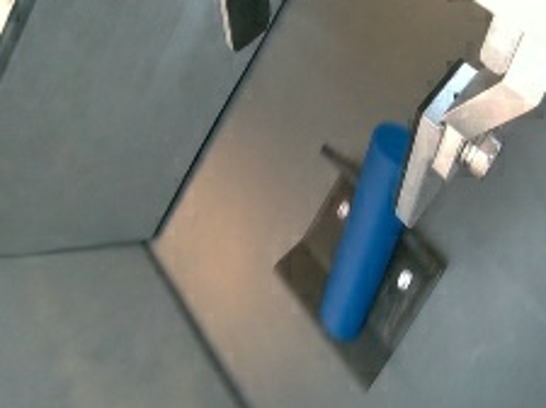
Q1. How far should the jaws open to grab the blue cylinder at (372, 231)?
A1. 35 mm

Q2. Estimate the distance from the camera to the blue cylinder at (372, 231).
A2. 271 mm

